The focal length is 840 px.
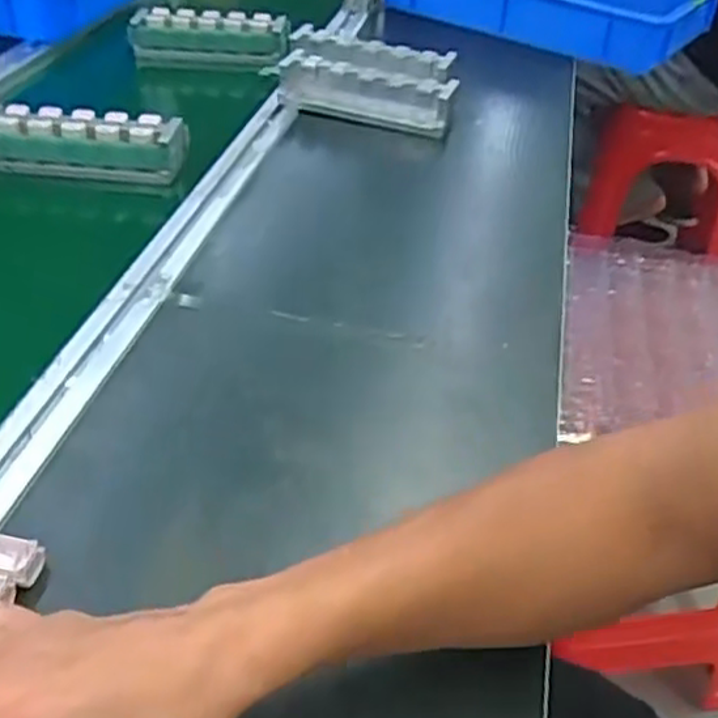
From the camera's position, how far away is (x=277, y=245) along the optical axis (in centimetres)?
75.8

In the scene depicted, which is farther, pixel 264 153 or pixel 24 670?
pixel 264 153

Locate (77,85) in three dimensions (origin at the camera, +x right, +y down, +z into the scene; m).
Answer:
(-0.362, -0.352, 1.066)

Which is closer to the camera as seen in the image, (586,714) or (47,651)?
(47,651)

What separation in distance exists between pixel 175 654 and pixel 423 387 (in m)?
0.284

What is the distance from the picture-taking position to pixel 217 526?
485mm

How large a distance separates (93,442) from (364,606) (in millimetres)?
232

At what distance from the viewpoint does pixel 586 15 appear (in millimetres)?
1069

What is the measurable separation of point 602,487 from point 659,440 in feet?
0.107

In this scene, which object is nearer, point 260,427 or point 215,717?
point 215,717

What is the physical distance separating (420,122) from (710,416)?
60.7cm

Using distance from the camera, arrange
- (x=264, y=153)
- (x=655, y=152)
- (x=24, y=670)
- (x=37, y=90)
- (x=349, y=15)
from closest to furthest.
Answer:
(x=24, y=670)
(x=264, y=153)
(x=37, y=90)
(x=349, y=15)
(x=655, y=152)

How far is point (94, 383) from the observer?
1.844 feet

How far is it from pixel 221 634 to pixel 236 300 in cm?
36.0

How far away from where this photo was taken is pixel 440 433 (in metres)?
0.540

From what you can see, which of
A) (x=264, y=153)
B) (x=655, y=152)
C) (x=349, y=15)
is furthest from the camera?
(x=655, y=152)

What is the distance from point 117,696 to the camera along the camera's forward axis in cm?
31.6

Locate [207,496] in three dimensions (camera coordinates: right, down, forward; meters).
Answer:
(-0.088, 0.079, 0.490)

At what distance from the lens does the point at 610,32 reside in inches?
41.26

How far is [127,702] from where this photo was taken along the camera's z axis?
0.316 meters

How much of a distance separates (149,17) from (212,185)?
0.416 m

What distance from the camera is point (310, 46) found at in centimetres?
94.7

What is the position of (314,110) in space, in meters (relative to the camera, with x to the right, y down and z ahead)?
(-0.048, -0.269, 0.899)
